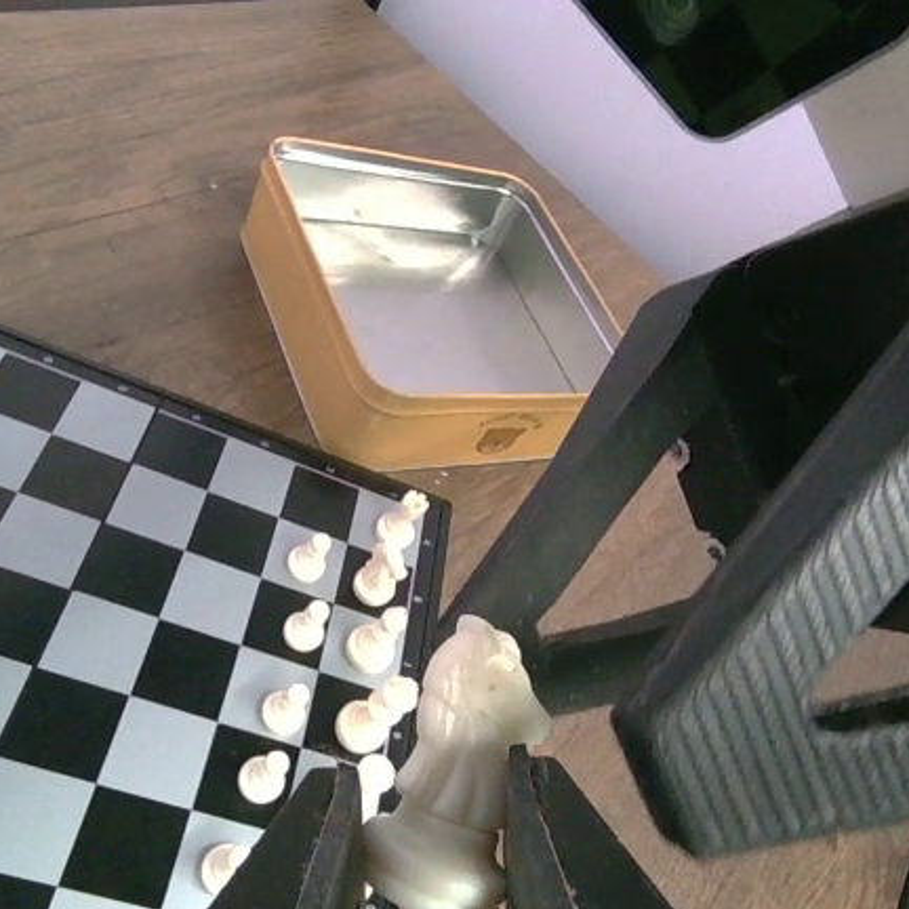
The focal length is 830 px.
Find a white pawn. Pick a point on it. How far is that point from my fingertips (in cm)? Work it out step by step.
Where the fingertips would meet: pixel (434, 812), depth ≈ 9.5 cm
White pawn: pixel (371, 642), depth ≈ 32.8 cm
Ahead = object depth - fingertip depth = 32.8 - 9.5 = 23.3 cm
Right of the fingertips ≈ -2.4 cm
Down from the fingertips ≈ 1.7 cm
Straight-line distance = sqrt(ahead^2 + right^2 + down^2) = sqrt(23.3^2 + (-2.4)^2 + 1.7^2) = 23.5 cm
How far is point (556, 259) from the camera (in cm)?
51.7
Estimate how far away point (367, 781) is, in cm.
30.0
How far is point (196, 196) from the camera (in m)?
0.473
